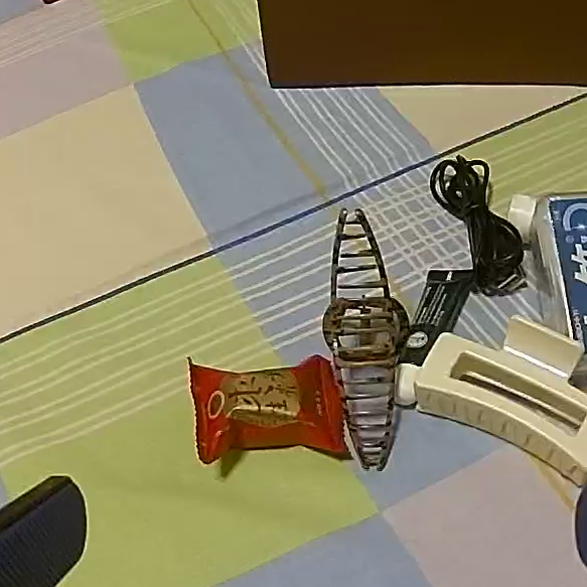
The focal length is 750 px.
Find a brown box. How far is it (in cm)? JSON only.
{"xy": [511, 4], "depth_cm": 43.2}
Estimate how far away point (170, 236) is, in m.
0.406
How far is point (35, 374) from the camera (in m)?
0.353
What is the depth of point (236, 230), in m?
0.408
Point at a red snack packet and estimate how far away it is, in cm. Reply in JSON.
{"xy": [266, 408], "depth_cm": 31.8}
